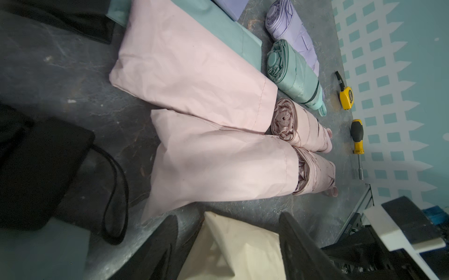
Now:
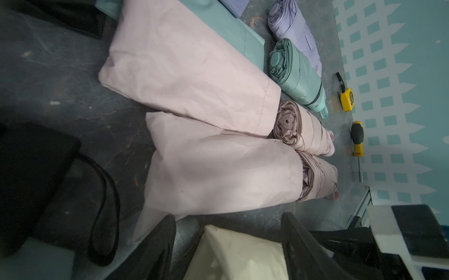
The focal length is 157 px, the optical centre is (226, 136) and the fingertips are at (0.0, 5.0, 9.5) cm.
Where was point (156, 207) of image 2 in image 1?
[161, 194]
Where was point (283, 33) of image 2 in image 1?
[280, 34]
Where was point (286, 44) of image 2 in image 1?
[282, 45]
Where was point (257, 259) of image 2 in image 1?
[253, 243]
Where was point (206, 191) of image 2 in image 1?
[205, 180]
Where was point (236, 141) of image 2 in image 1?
[234, 136]
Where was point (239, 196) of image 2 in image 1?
[236, 186]
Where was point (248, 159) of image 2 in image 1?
[245, 153]
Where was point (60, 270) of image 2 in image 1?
[79, 245]
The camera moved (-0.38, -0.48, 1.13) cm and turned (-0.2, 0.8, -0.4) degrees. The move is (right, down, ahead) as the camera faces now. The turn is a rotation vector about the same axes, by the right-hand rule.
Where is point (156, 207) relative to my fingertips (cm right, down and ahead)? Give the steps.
Same point in image 1: (161, 194)
Lens distortion: small
With the camera's turn undone = (161, 194) rotated by (0.2, -0.8, 0.4) degrees = (158, 193)
Shift in y = 193 − 207 = -14 px
Pixels from centre = 193 − 136 = 57 px
Depth = (focal length × move down − pixels from centre × move ahead) ÷ shift = (157 × (-0.48) − 57 × 1.13) ÷ (-14) = (-75.36 − 64.41) ÷ (-14) = -139.77 ÷ (-14) = 10.0 cm
Right of the camera ≈ -4.5 cm
Down from the camera ≈ 4.3 cm
Offset = (right, down, depth) − fingertips = (-4.5, 4.3, 10.0) − (0.0, 5.0, 9.5) = (-4.5, -0.7, 0.5) cm
If I closed now, would that point be between the fingertips? maybe
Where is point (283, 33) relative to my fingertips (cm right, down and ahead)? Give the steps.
Same point in image 1: (280, 34)
Lens distortion: small
With the camera's turn undone = (280, 34) rotated by (0.2, -0.8, 0.4) degrees = (278, 34)
Shift in x = 278 − 283 = -5 px, too small to triangulate
Depth by eye ≈ 24.7 cm
Right of the camera ≈ 9.0 cm
Down from the camera ≈ -15.2 cm
Offset = (right, down, depth) − fingertips = (9.0, -15.2, 24.7) − (0.0, 5.0, 9.5) = (9.0, -20.2, 15.2) cm
If I closed now, would that point be between the fingertips? no
